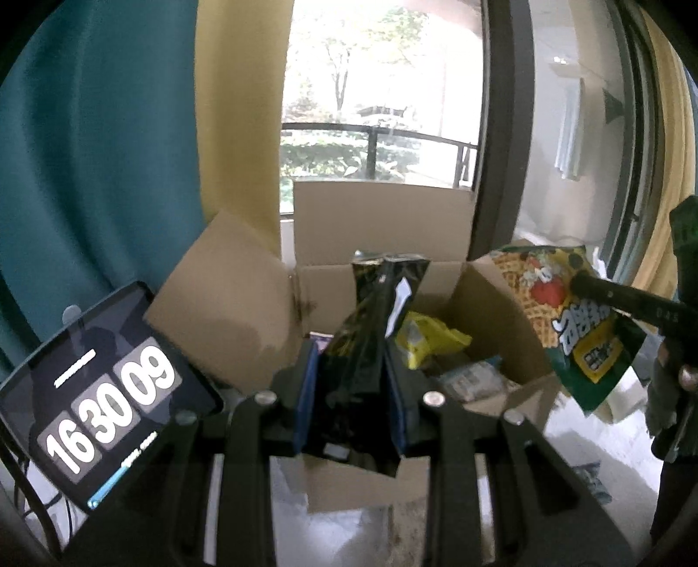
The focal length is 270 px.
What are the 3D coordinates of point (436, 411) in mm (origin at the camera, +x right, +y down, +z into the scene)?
(28, 40, 71)

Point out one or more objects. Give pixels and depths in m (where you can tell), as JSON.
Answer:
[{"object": "black snack bag", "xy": [371, 331], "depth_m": 0.117}, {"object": "tablet", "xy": [100, 392]}, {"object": "yellow packet", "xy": [429, 338], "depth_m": 0.312}, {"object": "waffle bag", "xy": [562, 314], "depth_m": 0.150}, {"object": "open cardboard box", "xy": [314, 279], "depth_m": 0.356}]

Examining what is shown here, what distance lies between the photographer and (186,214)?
0.193m

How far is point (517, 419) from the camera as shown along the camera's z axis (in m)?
0.061

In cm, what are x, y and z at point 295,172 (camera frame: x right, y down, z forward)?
(-32.1, -70.1, 160.7)

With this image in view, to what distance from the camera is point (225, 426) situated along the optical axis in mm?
68

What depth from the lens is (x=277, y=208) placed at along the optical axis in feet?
0.948

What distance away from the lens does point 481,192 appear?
0.379 metres

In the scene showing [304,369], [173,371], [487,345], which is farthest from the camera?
[487,345]

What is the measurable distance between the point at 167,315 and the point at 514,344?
1.173ft

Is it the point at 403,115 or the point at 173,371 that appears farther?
the point at 403,115

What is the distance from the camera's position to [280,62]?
0.587ft

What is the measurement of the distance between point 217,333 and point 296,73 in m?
1.777

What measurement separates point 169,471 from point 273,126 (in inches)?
10.60

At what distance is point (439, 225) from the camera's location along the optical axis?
0.362 meters

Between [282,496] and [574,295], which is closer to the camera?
[574,295]

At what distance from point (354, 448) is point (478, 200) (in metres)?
0.419

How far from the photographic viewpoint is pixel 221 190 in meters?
0.244
